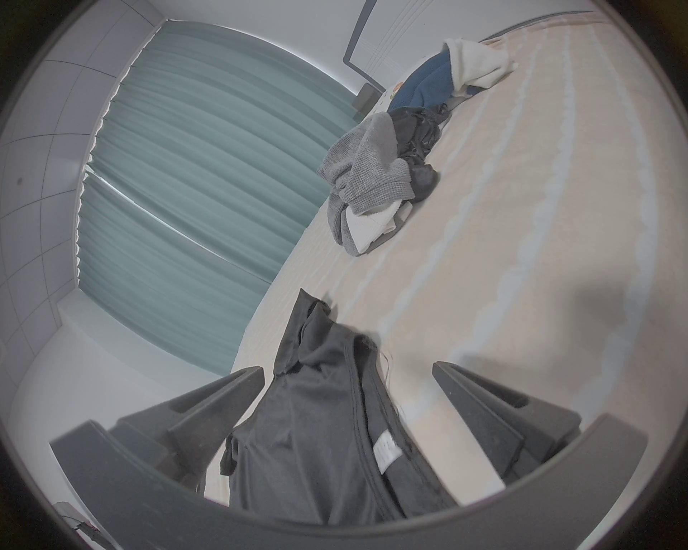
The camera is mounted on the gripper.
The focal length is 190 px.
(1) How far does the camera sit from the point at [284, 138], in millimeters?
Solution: 1144 millimeters
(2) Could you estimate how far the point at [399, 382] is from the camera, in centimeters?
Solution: 12.7 centimeters
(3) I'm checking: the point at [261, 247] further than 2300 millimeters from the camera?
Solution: no
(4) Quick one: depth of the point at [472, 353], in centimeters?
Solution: 9.5 centimeters
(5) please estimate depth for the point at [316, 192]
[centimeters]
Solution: 136.4 centimeters
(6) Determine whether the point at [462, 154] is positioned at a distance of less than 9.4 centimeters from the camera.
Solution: no
